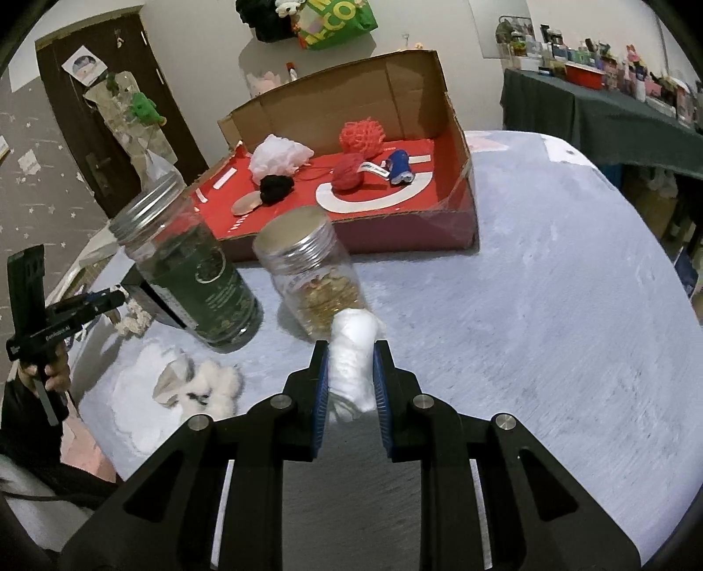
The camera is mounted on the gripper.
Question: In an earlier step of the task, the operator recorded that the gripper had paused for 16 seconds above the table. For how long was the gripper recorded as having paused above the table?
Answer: The gripper was recorded as having paused for 16 seconds.

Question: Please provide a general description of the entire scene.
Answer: A black two-jawed gripper extends over a pale bluish-grey table holding two lidded jars, some white fluffy material and a cardboard box with a red interior containing assorted small items. At the left, a person's hand holds a black device, and a dark door is visible behind. A second table covered with a dark cloth and crowded with small objects stands at the upper right.

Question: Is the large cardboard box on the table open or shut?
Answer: The cardboard box is open.

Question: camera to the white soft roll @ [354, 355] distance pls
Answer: 106 mm

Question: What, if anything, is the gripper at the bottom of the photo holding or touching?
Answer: The gripper is holding a soft white roll between its jaws.

